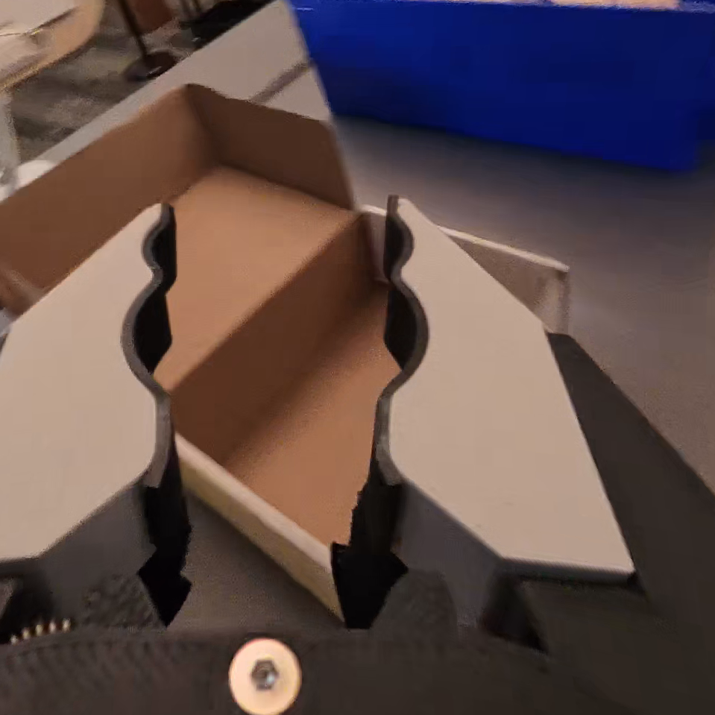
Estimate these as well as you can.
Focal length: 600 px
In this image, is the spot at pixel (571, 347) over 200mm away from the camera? No.
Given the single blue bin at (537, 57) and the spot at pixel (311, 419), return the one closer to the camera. spot at pixel (311, 419)
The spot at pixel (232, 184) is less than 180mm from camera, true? No.
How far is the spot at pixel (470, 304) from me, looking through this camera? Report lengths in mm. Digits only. 101
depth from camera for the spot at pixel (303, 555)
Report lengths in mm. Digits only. 205
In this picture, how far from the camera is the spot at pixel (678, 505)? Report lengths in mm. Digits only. 76
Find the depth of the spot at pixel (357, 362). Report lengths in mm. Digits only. 310
